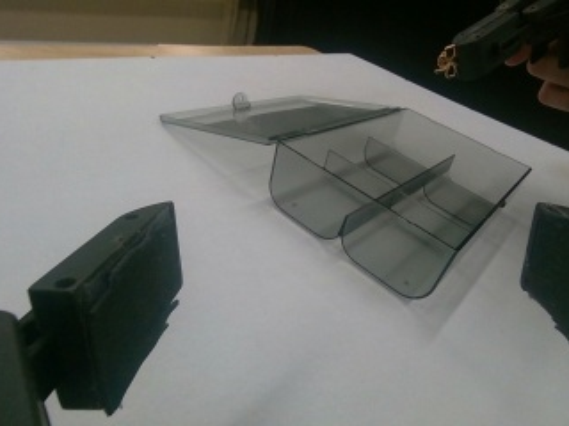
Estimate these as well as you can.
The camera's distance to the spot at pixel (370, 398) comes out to 160 millimetres.
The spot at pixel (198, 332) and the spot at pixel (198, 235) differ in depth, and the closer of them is the spot at pixel (198, 332).
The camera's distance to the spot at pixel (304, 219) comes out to 245 millimetres.
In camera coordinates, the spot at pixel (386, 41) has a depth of 1151 millimetres.
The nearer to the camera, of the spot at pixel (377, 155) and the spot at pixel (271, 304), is the spot at pixel (271, 304).
